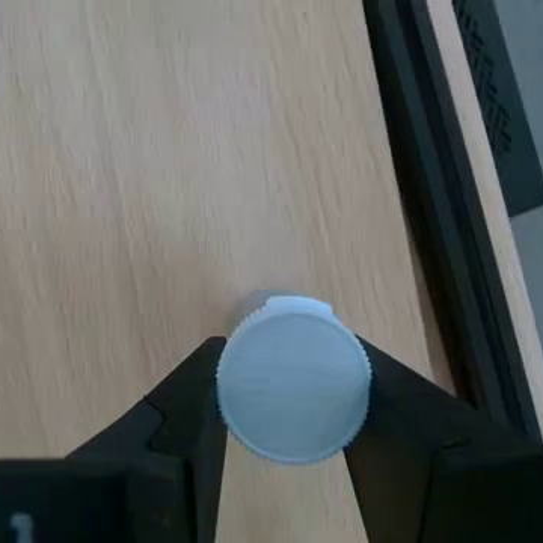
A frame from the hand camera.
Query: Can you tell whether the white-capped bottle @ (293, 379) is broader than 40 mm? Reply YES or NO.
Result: NO.
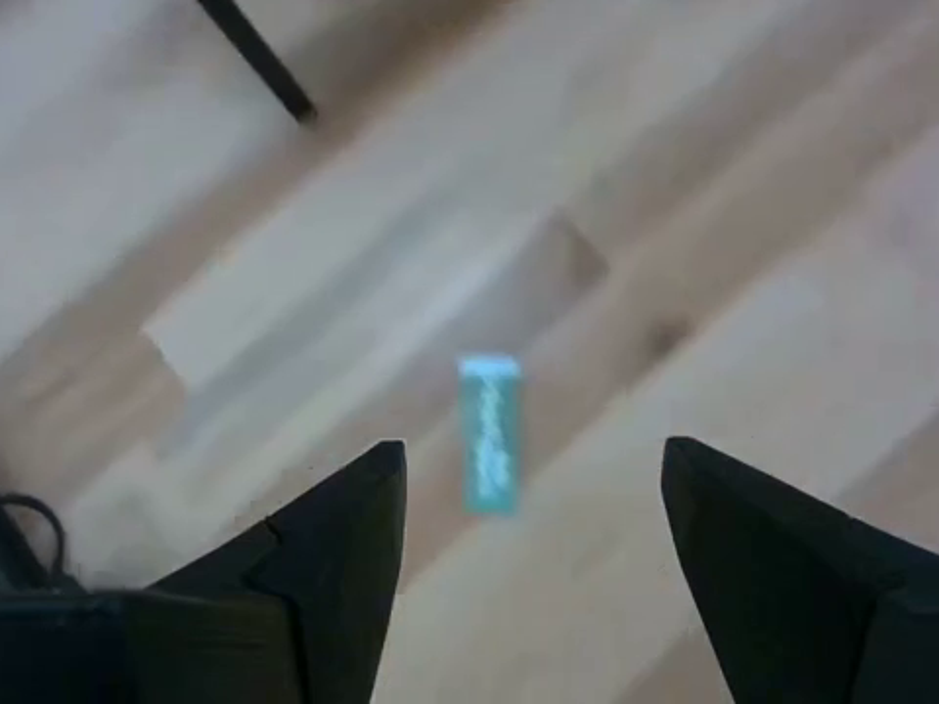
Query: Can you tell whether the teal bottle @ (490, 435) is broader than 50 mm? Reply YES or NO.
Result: NO.
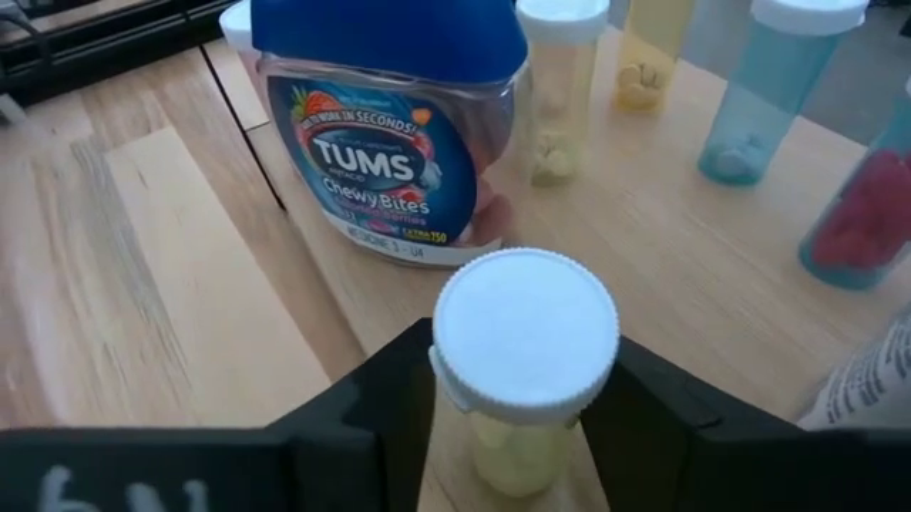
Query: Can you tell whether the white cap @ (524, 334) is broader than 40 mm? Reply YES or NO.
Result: NO.
